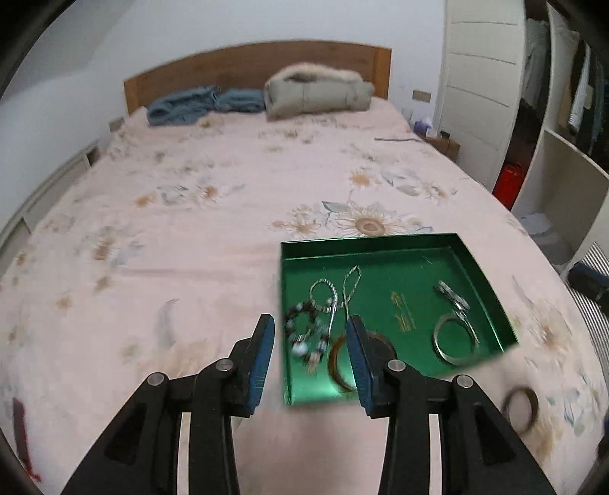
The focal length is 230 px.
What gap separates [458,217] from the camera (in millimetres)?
440

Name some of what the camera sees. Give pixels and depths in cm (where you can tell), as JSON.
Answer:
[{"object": "amber bangle", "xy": [335, 372]}, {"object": "bed", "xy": [228, 213], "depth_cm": 43.1}, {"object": "fine chain necklace", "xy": [332, 294]}, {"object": "dark beaded bracelet", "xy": [305, 331]}, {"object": "green tray", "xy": [488, 291], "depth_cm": 26.9}]

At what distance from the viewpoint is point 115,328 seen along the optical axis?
0.245 meters

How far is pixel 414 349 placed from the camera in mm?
245

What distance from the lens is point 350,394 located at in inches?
8.14

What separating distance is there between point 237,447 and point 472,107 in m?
1.830

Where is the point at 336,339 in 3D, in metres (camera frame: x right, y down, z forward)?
(0.030, 0.091, 0.254)

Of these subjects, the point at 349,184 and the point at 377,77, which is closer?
the point at 349,184

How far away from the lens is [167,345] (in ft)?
0.785

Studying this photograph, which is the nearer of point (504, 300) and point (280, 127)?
point (504, 300)

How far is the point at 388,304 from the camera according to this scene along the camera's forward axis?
0.292 m

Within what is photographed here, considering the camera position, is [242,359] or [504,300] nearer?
[242,359]

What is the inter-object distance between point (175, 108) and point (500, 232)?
145.6cm

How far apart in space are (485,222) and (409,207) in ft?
0.656

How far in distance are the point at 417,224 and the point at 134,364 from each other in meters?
0.511

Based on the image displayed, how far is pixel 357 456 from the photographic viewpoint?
164 mm

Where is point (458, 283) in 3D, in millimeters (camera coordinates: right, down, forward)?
(234, 37, 313)

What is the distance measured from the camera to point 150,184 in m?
0.559
